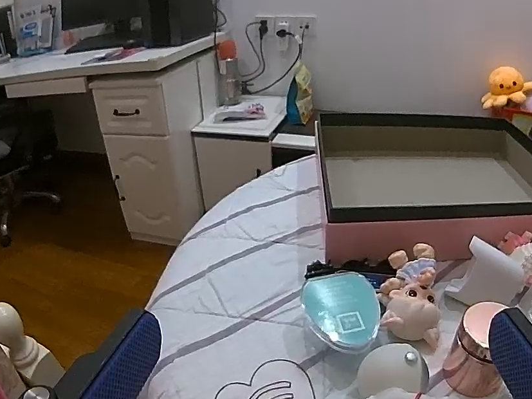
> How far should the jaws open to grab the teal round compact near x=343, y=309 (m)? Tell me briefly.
Something like 0.052m.
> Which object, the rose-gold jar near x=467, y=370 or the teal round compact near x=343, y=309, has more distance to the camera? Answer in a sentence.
My answer is the teal round compact.
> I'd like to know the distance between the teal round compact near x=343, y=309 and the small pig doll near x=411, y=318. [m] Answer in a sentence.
The distance is about 0.049m.
